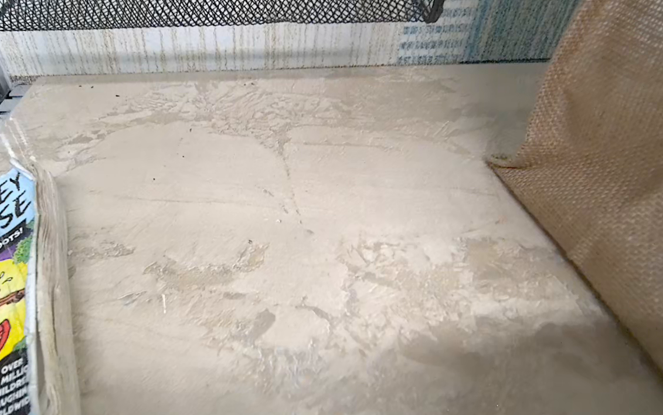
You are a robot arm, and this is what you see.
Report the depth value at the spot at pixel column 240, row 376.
6.9 inches
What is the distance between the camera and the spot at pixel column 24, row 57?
13.9 inches
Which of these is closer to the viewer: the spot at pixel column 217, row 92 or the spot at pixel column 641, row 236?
The spot at pixel column 641, row 236
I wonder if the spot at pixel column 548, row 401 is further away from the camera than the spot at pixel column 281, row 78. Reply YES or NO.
NO
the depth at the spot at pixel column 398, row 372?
7.5 inches
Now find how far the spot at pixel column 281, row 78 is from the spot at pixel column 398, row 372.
10.8 inches
